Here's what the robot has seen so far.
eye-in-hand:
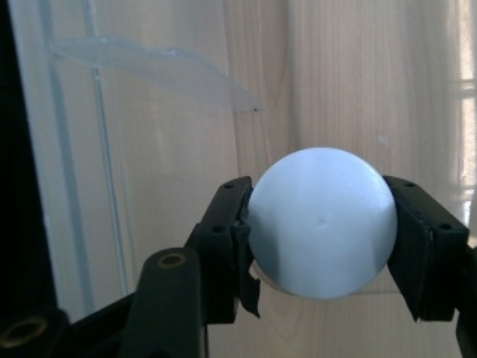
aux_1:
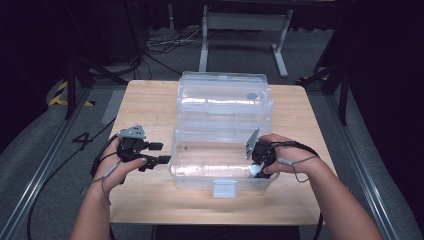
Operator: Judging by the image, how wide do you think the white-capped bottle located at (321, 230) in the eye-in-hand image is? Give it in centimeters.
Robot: 4 centimetres.
